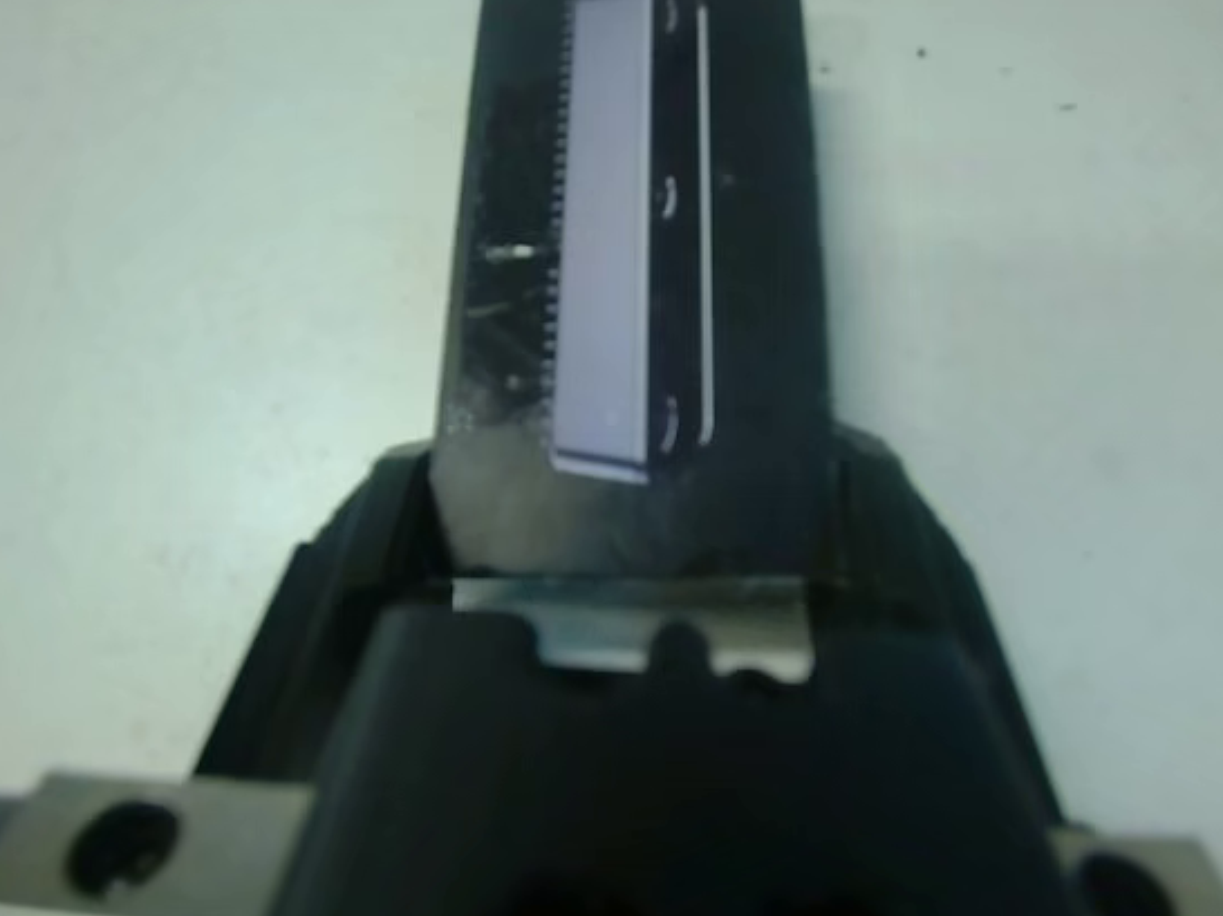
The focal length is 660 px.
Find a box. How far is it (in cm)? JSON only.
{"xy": [632, 428], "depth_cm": 9.1}
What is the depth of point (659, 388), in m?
0.093
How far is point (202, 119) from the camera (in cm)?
15.7
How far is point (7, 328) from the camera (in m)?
0.145
